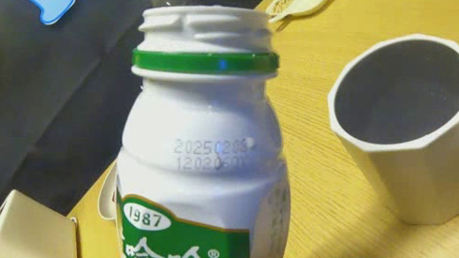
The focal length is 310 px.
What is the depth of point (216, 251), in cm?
8.0
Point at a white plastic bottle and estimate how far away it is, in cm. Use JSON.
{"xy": [202, 168], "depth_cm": 7.5}
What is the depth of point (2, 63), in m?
0.618
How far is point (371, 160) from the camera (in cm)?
11.9
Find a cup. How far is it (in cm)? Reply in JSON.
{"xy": [406, 95], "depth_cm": 15.5}
